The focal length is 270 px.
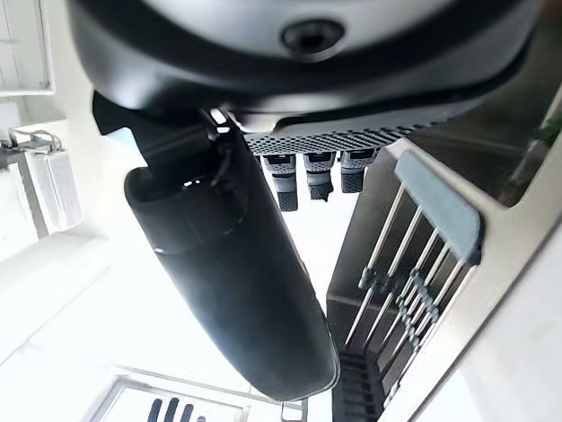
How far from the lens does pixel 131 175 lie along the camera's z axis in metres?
0.065

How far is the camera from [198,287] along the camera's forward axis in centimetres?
7.2

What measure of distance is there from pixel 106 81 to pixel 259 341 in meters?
0.074

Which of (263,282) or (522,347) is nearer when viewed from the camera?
(263,282)

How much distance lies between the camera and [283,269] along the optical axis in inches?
2.90

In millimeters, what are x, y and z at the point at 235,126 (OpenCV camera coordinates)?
(-10, -19, 61)

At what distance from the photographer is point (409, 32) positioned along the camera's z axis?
4.3 cm

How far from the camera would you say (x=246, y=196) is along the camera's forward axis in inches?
2.57

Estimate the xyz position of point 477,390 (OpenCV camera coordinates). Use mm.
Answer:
(102, 93, 138)

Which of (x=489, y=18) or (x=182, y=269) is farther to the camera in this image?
(x=182, y=269)

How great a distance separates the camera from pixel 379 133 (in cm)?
7.3

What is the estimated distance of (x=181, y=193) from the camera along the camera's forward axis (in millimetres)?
60

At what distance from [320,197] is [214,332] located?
0.139 meters

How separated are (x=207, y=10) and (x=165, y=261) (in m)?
0.055

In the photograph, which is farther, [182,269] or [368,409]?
[368,409]

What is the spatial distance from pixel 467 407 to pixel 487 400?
1.6 centimetres

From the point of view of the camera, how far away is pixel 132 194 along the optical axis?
6.2 cm

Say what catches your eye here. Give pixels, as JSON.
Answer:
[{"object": "grey-ended wire rack", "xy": [417, 264]}]
